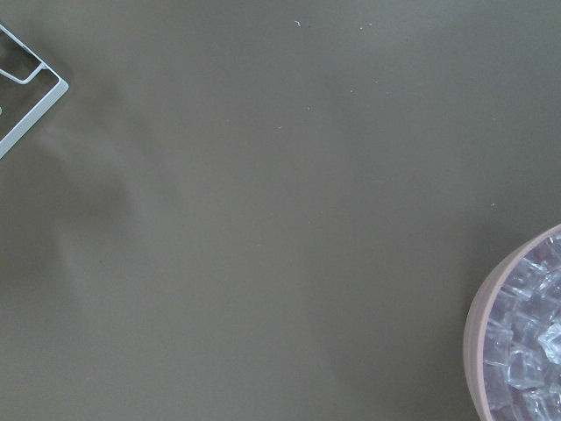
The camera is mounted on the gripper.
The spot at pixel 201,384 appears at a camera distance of 34.0 cm.
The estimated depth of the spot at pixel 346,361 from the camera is 34.1 cm.
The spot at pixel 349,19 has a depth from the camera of 38.7 cm.
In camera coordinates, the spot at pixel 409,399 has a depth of 33.6 cm.
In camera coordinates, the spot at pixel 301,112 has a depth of 37.4 cm.
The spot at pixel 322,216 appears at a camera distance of 36.0 cm.
